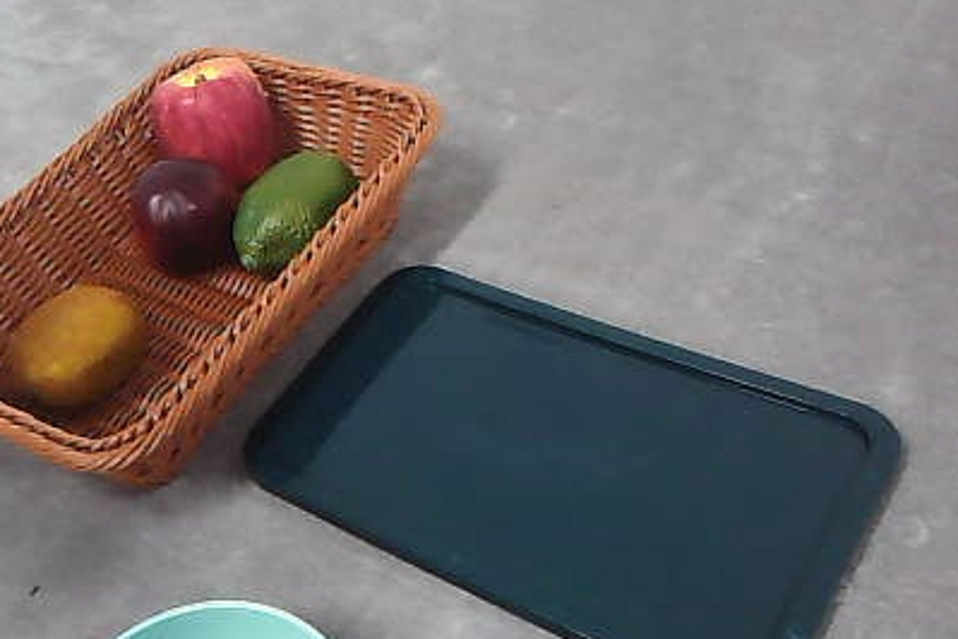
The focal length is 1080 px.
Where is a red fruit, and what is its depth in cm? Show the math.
Location: (212, 114)
Endpoints: (194, 64), (231, 176)
Size in the image = sqrt((231 - 194)**2 + (176 - 64)**2) = 118 px
Real size ~ 6.8 cm
Distance = focal length * real size / size in the image = 1080 * 6.8 / 118 = 62.2 cm
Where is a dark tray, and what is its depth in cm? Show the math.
Location: (666, 503)
Endpoints: (333, 340), (838, 579)
Size in the image = sqrt((838 - 333)**2 + (579 - 340)**2) = 559 px
Real size ~ 26.5 cm
Distance = focal length * real size / size in the image = 1080 * 26.5 / 559 = 51.2 cm
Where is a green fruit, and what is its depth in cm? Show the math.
Location: (303, 190)
Endpoints: (240, 256), (333, 155)
Size in the image = sqrt((333 - 240)**2 + (256 - 155)**2) = 137 px
Real size ~ 7.4 cm
Distance = focal length * real size / size in the image = 1080 * 7.4 / 137 = 58.3 cm
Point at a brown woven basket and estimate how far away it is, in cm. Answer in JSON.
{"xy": [63, 229], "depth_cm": 61.6}
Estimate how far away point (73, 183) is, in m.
0.615
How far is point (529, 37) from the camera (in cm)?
72.5
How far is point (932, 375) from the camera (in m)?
0.494
